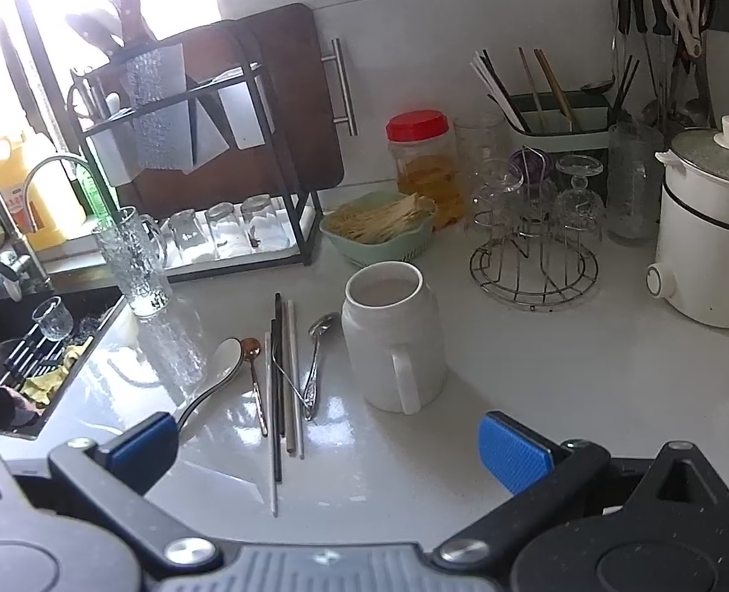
depth check: the white mug seen at x=395, y=334 beyond the green utensil holder seen at x=559, y=119?

No.

How do the white electric pot seen at x=721, y=236 and the small brown spoon seen at x=254, y=375 compare, which is closer to the camera?

The white electric pot, it seems.

how far away is the metal spoon seen at x=323, y=325 from the camera in this shot
Give it in m. Round it.

0.55 m.

